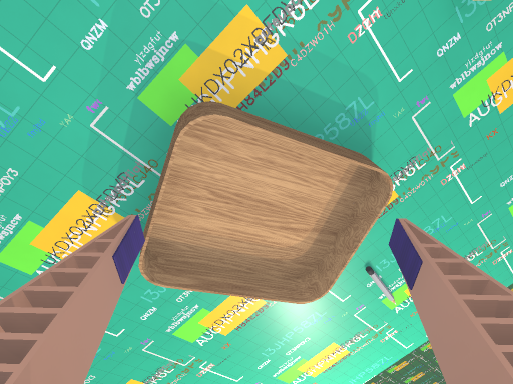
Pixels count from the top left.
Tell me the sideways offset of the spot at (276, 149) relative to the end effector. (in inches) Right 0.5 inches.
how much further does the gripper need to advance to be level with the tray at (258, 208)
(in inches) 8.7 inches.
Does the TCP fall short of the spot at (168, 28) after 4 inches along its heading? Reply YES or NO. YES.
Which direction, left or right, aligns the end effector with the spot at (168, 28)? Left.
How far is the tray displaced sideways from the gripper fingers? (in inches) Left 0.3 inches.
